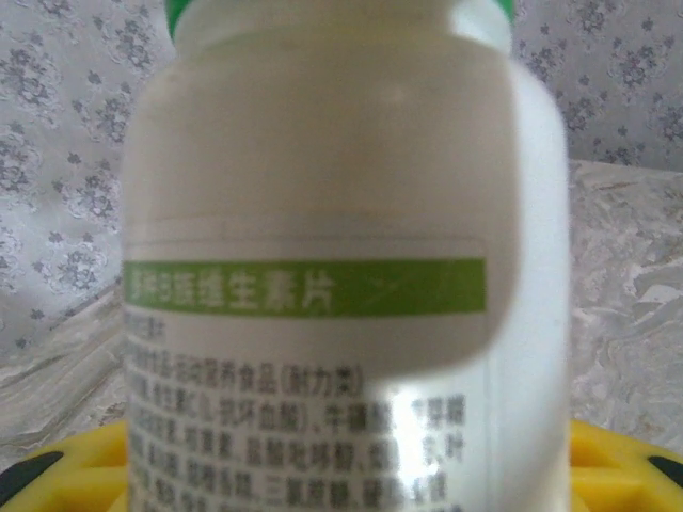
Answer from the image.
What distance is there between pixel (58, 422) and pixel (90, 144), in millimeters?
284 mm
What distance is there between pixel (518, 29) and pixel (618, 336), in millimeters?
447 mm
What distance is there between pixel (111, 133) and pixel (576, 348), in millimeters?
510 mm
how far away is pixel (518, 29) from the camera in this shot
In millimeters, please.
568 mm
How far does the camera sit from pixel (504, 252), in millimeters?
48 mm
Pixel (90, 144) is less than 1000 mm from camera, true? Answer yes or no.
yes
